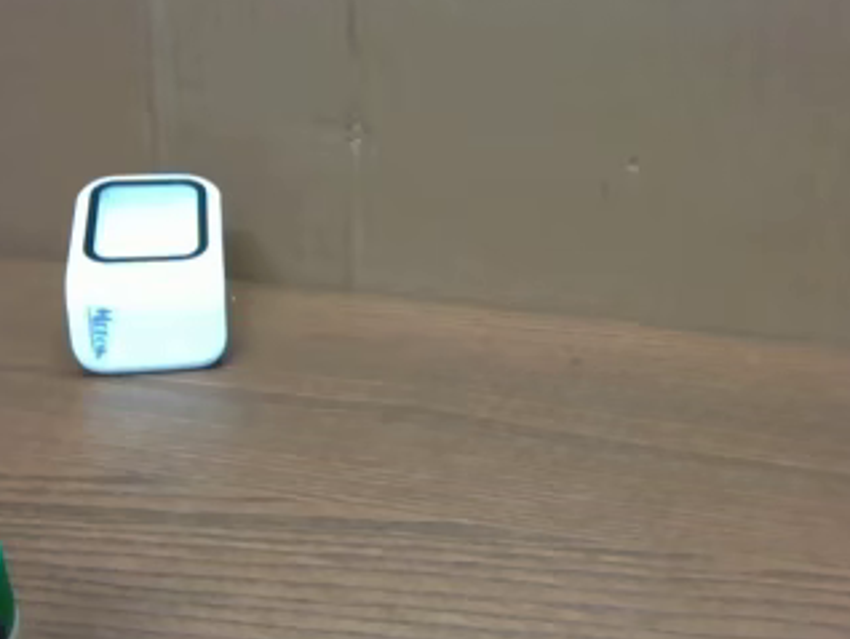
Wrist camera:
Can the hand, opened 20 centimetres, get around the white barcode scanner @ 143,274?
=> yes
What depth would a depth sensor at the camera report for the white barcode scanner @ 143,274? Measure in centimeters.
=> 50.7 centimetres
